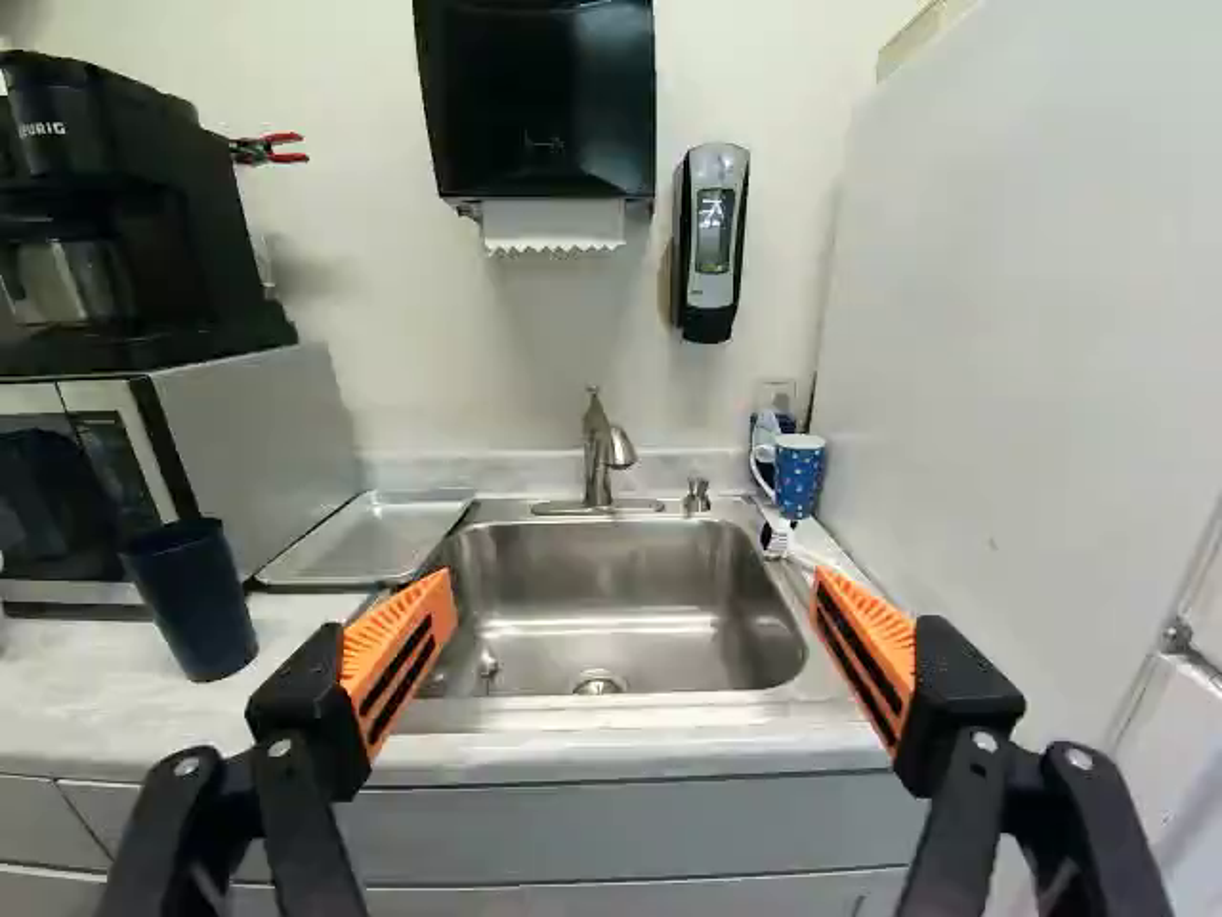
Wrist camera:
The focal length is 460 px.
The estimated length of the dark tumbler near x=180, y=564 is 0.179 m.
Comparing the dark tumbler near x=180, y=564 and the microwave near x=243, y=440, the smaller distance from the camera belongs to the dark tumbler.
For the faucet near x=608, y=449 versus the refrigerator near x=1016, y=411, the deeper object is the faucet.
